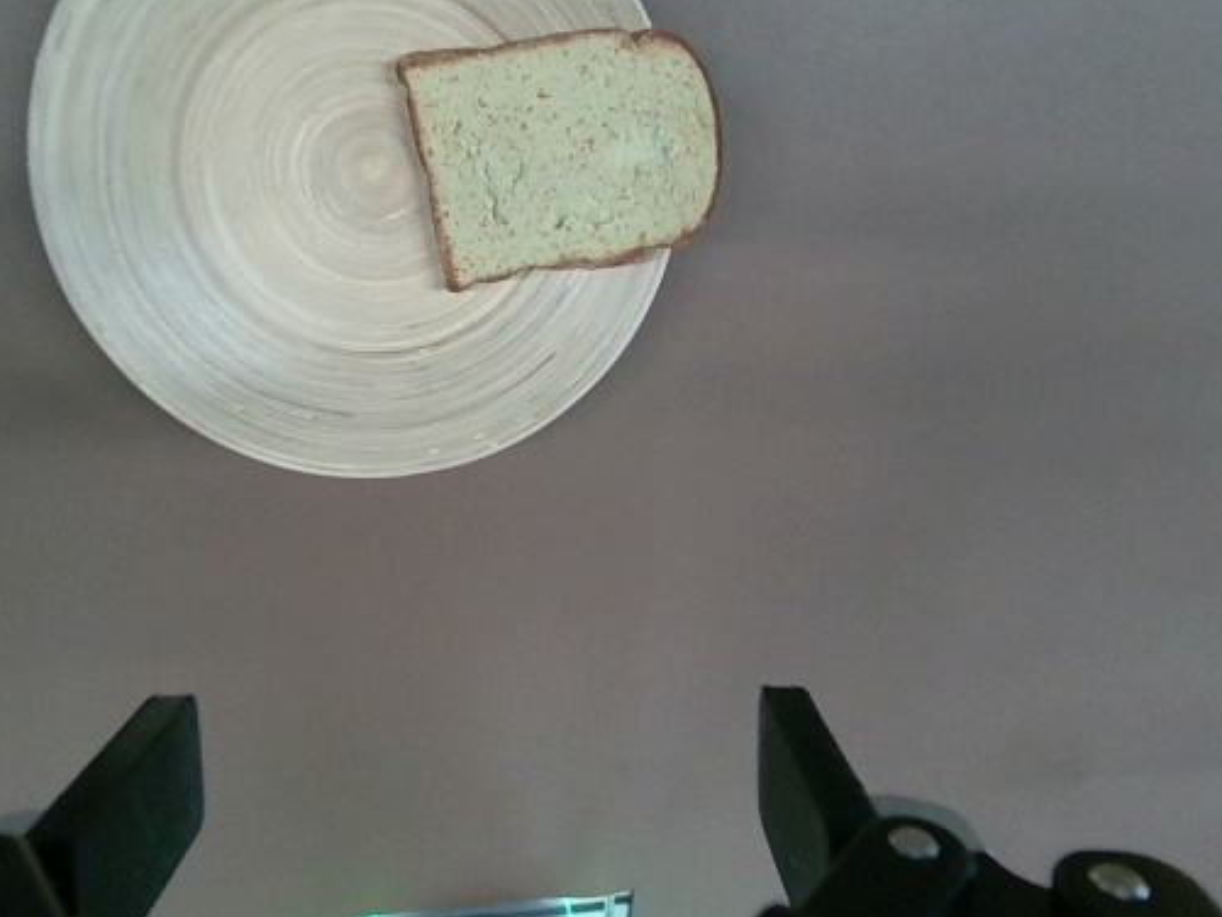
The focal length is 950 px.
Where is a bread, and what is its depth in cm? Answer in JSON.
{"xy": [567, 154], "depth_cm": 45.0}
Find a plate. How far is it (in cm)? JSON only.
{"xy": [247, 171], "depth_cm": 46.3}
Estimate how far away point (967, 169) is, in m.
0.529
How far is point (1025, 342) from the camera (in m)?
0.569
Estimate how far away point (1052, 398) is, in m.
0.585
